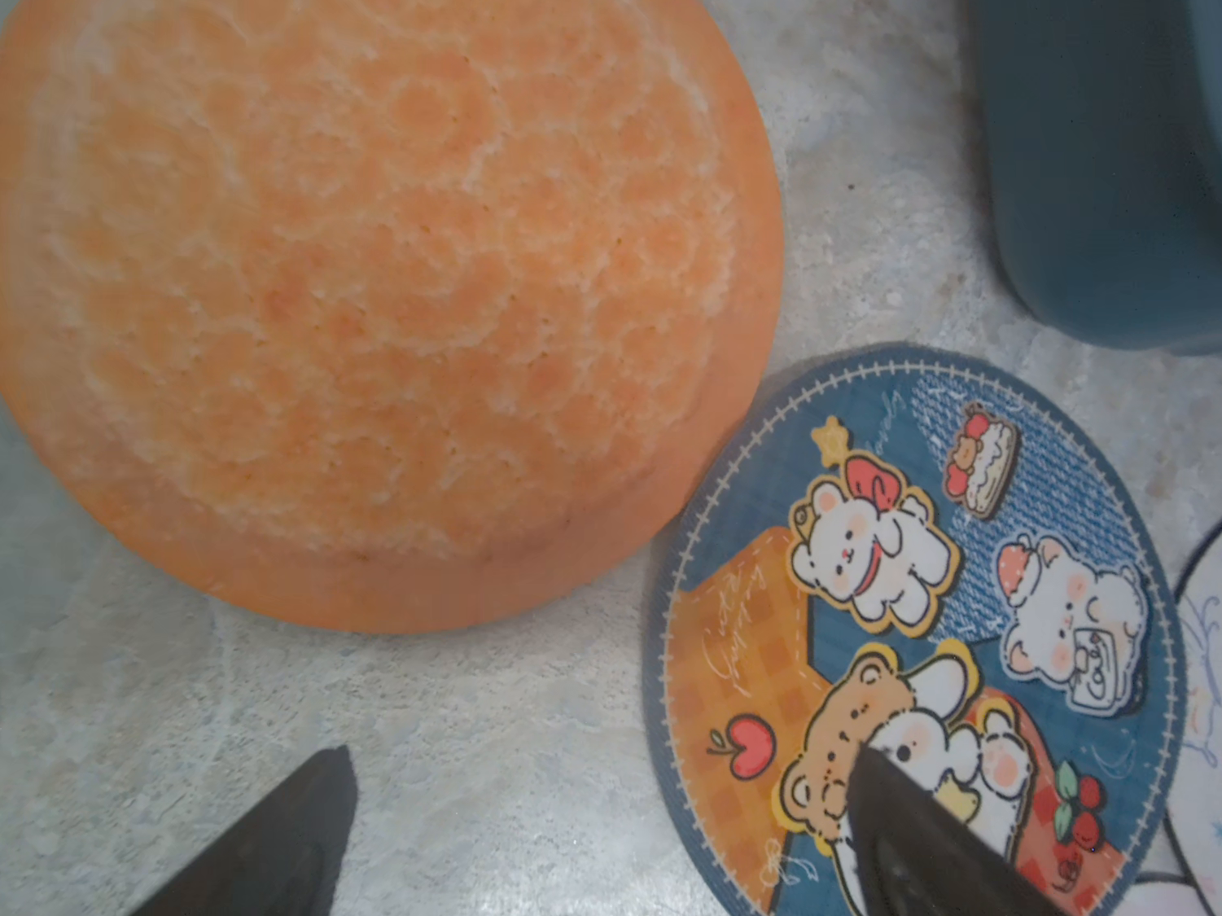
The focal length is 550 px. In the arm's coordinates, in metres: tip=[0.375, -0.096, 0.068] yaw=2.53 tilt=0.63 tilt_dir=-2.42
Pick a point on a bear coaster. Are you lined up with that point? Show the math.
Bear coaster: at (913, 596)
Where the gripper would land if lowered vertically: (574, 674)
Error right in the image ≈ 0.104 m
Error up in the image ≈ 0.018 m
Image right, in the arm's axes = (cos(yaw), sin(yaw)) = (cos(2.53), sin(2.53)) = (-0.819, 0.574)
Image up, in the arm's axes = (-sin(yaw), cos(yaw)) = (-0.574, -0.819)
Move = error right × image right + error up × image up = 0.104 × (-0.819, 0.574) + 0.018 × (-0.574, -0.819) = (-0.096, 0.045) m
New position = tip + move = (0.375, -0.096) + (-0.096, 0.045) = (0.279, -0.051) m
Distance to move = √((-0.096)² + 0.045²) = 0.106 m
Lined up (within 0.02 m)? 0.106 ≥ 0.02, so no
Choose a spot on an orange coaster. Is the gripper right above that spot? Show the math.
Orange coaster: at (371, 202)
Where the gripper would land if lowered vertically: (574, 674)
Error right in the image ≈ -0.055 m
Error up in the image ≈ 0.114 m
Image right, in the arm's axes = (cos(yaw), sin(yaw)) = (cos(2.53), sin(2.53)) = (-0.819, 0.574)
Image up, in the arm's axes = (-sin(yaw), cos(yaw)) = (-0.574, -0.819)
Move = error right × image right + error up × image up = -0.055 × (-0.819, 0.574) + 0.114 × (-0.574, -0.819) = (-0.020, -0.125) m
New position = tip + move = (0.375, -0.096) + (-0.020, -0.125) = (0.355, -0.221) m
Distance to move = √((-0.020)² + (-0.125)²) = 0.127 m
Lined up (within 0.02 m)? 0.127 ≥ 0.02, so no
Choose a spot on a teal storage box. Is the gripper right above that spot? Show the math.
Teal storage box: at (1190, 76)
Where the gripper would land if lowered vertically: (574, 674)
Error right in the image ≈ 0.135 m
Error up in the image ≈ 0.134 m
Image right, in the arm's axes = (cos(yaw), sin(yaw)) = (cos(2.53), sin(2.53)) = (-0.819, 0.574)
Image up, in the arm's axes = (-sin(yaw), cos(yaw)) = (-0.574, -0.819)
Move = error right × image right + error up × image up = 0.135 × (-0.819, 0.574) + 0.134 × (-0.574, -0.819) = (-0.187, -0.032) m
New position = tip + move = (0.375, -0.096) + (-0.187, -0.032) = (0.188, -0.128) m
Distance to move = √((-0.187)² + (-0.032)²) = 0.190 m
Lined up (within 0.02 m)? 0.190 ≥ 0.02, so no
